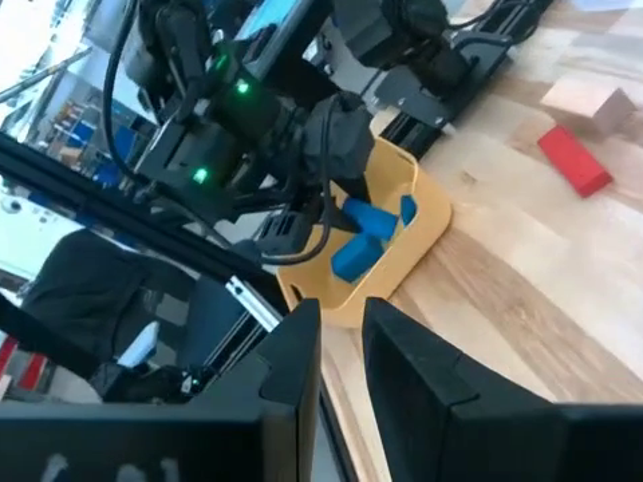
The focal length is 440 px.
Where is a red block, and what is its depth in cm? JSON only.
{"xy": [561, 147], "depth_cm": 37.5}
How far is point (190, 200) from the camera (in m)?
0.343
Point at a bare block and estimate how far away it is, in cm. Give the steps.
Location: (586, 105)
Endpoints: (582, 132), (592, 82)
Size in the image = √((592 - 582)² + (132 - 82)²) = 51 px
Actual size ≈ 4.0 cm
Distance = focal length · actual size / size in the image = 440 · 4.0 / 51 = 34.5 cm
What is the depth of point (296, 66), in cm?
90.2
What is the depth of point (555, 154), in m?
0.377
